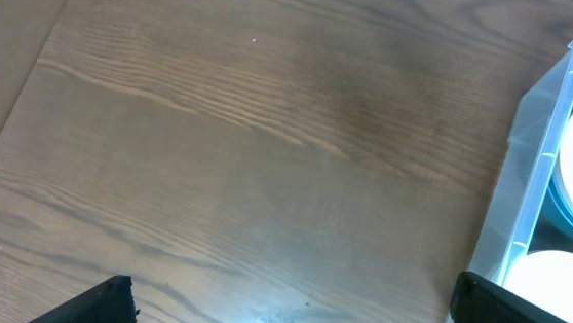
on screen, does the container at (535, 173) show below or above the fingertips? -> The container at (535, 173) appears above the fingertips in the 2D image.
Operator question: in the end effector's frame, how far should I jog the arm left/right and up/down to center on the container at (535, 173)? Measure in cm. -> The sideways and vertical offset from the gripper's axis to the container at (535, 173) is 20.3 cm to the right and 4.6 cm down.
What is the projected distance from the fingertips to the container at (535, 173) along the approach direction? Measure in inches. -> The container at (535, 173) is 6.7 in ahead.
